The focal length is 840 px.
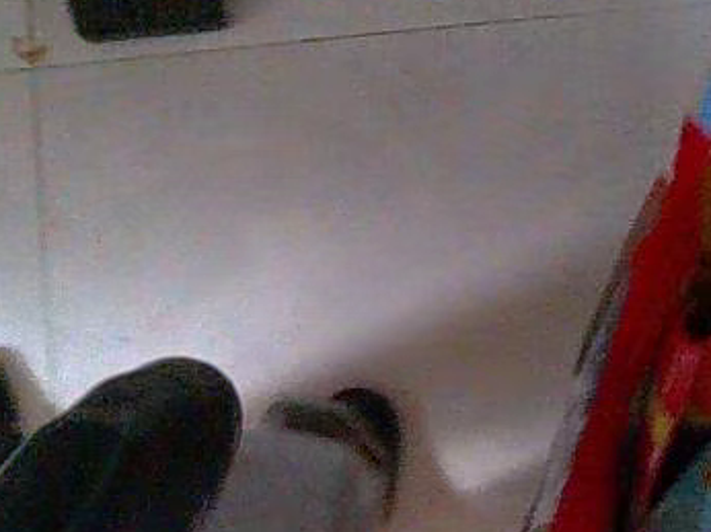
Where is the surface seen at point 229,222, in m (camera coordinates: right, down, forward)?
(-0.096, -0.032, 0.657)

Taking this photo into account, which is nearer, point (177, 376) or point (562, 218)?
point (177, 376)

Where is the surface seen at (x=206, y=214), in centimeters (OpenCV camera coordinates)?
(-11.3, -3.9, 66.0)

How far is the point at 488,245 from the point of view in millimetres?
627

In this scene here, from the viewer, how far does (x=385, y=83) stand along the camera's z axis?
646 mm

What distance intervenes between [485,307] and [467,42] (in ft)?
0.66

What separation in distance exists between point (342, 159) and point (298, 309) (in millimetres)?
119

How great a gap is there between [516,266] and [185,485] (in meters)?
0.55

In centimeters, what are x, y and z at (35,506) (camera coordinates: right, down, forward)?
(-2.5, 1.9, 6.8)

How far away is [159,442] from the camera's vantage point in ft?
0.27

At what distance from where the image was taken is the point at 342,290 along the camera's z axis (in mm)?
640

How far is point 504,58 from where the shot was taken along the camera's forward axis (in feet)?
2.08

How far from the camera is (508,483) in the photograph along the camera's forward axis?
23.96 inches

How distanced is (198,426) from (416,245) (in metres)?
0.55

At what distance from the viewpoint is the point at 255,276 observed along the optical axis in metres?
0.65

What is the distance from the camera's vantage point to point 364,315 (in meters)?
0.64

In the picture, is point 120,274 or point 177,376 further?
point 120,274

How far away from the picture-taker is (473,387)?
0.62 metres

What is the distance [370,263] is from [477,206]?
3.63 inches

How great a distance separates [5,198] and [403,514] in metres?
0.40
